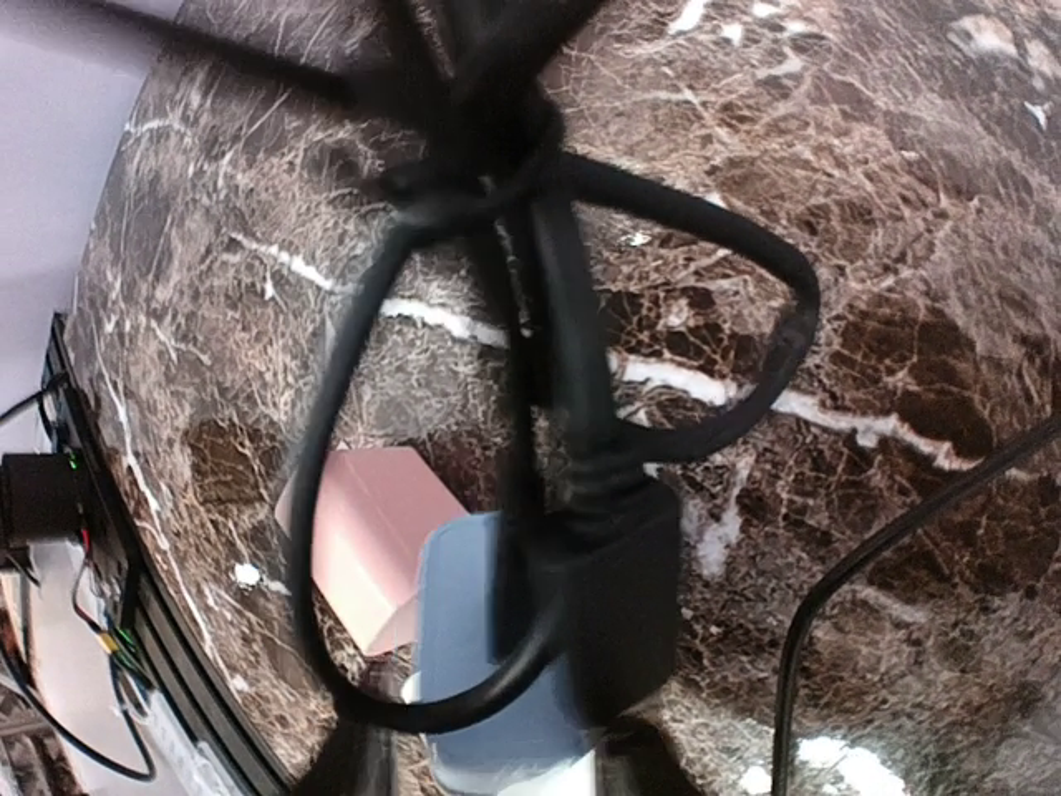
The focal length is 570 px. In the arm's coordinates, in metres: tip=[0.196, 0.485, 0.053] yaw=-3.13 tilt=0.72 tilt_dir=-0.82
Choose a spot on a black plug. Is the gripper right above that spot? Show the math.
Black plug: at (619, 597)
Where the gripper would land: (517, 687)
Gap right in the picture ≈ 0.019 m
Gap up in the picture ≈ 0.021 m
Picture right, in the arm's axes = (cos(yaw), sin(yaw)) = (cos(-3.13), sin(-3.13)) = (-1.000, -0.012)
Picture up, in the arm's axes = (-sin(yaw), cos(yaw)) = (0.012, -1.000)
Move = gap right · picture right + gap up · picture up = 0.019 · (-1.000, -0.012) + 0.021 · (0.012, -1.000) = (-0.019, -0.021) m
Goal = tip + move = (0.196, 0.485) + (-0.019, -0.021) = (0.177, 0.464) m
Distance to move = √((-0.019)² + (-0.021)²) = 0.028 m
Lined up (within 0.02 m)? 0.028 ≥ 0.02, so no
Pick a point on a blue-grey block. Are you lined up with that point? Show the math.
Blue-grey block: at (471, 662)
Where the gripper would land: (517, 687)
Gap right in the picture ≈ -0.004 m
Gap up in the picture ≈ 0.008 m
Picture right, in the arm's axes = (cos(yaw), sin(yaw)) = (cos(-3.13), sin(-3.13)) = (-1.000, -0.012)
Picture up, in the arm's axes = (-sin(yaw), cos(yaw)) = (0.012, -1.000)
Move = gap right · picture right + gap up · picture up = -0.004 · (-1.000, -0.012) + 0.008 · (0.012, -1.000) = (0.004, -0.008) m
Goal = tip + move = (0.196, 0.485) + (0.004, -0.008) = (0.200, 0.477) m
Distance to move = √(0.004² + (-0.008)²) = 0.009 m
Lined up (within 0.02 m)? 0.009 < 0.02, so yes
